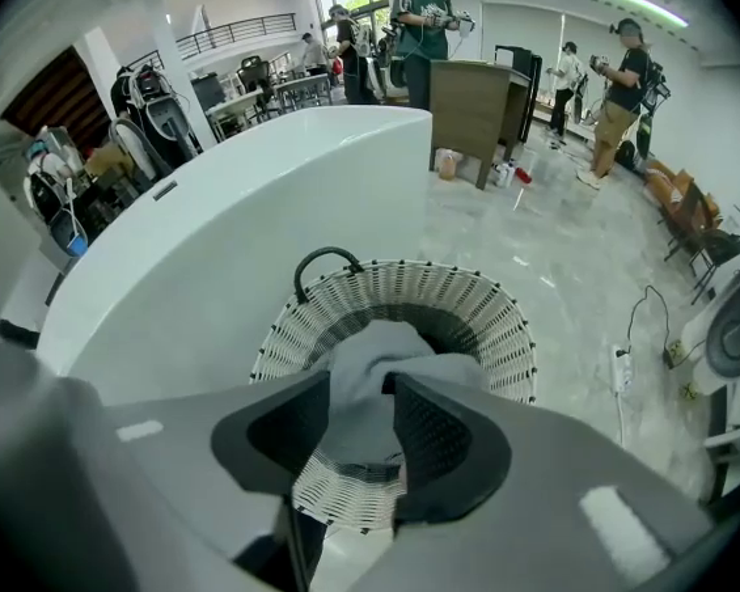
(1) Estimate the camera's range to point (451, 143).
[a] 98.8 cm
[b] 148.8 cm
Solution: a
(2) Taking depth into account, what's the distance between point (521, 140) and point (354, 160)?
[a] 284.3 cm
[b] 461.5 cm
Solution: a
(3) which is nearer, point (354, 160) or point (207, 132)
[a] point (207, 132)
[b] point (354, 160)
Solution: b
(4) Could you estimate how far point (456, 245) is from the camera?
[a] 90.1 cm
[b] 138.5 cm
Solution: a
